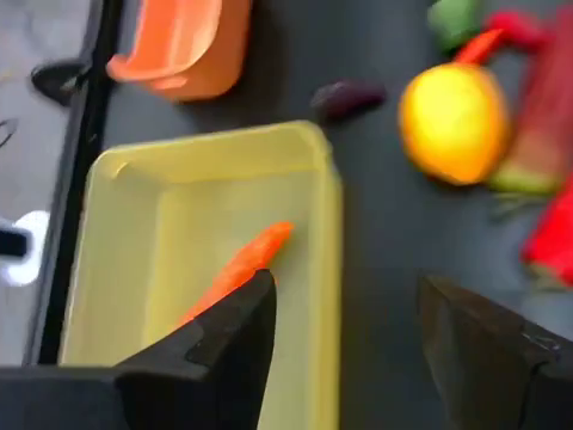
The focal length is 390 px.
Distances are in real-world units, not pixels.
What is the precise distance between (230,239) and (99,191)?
106 millimetres

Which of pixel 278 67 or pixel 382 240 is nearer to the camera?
pixel 382 240

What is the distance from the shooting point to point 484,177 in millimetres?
238

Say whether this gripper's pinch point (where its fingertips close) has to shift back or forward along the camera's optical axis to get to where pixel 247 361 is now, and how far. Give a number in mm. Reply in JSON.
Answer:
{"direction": "back", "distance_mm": 32}

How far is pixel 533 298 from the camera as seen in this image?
0.23 meters

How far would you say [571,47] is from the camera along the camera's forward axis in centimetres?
21.9

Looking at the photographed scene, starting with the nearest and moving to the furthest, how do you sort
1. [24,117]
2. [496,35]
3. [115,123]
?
[496,35]
[115,123]
[24,117]

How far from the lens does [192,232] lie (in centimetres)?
33.1

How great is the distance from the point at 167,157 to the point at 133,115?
129mm

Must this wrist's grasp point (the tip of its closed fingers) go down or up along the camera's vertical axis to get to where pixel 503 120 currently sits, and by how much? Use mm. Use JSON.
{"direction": "up", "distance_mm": 77}

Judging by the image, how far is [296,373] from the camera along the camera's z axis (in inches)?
10.65

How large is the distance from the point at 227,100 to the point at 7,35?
2511mm

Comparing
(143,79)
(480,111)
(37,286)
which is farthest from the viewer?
(37,286)

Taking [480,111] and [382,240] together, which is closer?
[480,111]

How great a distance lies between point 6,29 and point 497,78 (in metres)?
2.73

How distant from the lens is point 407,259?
0.26 m

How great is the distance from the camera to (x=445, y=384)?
83 mm

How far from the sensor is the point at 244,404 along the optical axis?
75 millimetres

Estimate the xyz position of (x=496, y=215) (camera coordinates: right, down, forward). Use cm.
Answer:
(13.7, 0.0, 24.3)

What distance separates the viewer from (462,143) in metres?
0.22

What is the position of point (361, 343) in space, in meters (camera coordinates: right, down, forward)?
(0.051, 0.088, 0.260)

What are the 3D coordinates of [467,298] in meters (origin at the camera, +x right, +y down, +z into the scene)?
(0.040, 0.019, 0.084)

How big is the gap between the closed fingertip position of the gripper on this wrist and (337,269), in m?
0.16

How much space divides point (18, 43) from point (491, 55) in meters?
2.57

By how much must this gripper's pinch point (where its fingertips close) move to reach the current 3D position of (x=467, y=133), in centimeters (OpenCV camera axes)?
(8.7, -6.7, 10.8)

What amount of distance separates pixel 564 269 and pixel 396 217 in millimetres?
105
